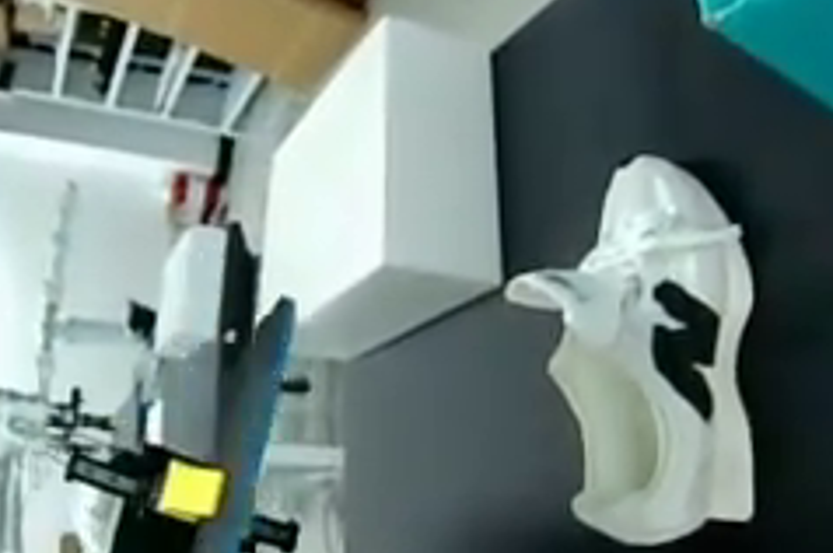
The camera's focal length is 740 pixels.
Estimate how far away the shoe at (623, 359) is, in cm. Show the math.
True size ~ 14.0 cm
Opposite edges: (554, 381), (742, 323)
Size in pixels = sqrt((742 - 554)**2 + (381 - 323)**2) = 197 px
Distance = focal length * true size / size in pixels = 740 * 14.0 / 197 = 52.6 cm
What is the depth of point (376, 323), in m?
0.880
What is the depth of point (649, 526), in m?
0.460
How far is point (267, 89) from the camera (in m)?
4.503
